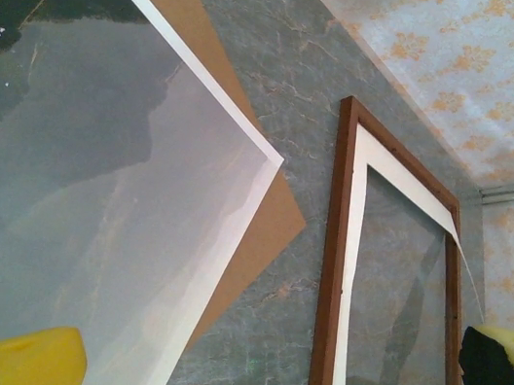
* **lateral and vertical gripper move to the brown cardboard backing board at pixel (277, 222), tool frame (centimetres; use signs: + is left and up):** (-0.6, -9.1)
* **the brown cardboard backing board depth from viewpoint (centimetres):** 34.0
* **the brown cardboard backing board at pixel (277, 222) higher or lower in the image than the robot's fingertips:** higher
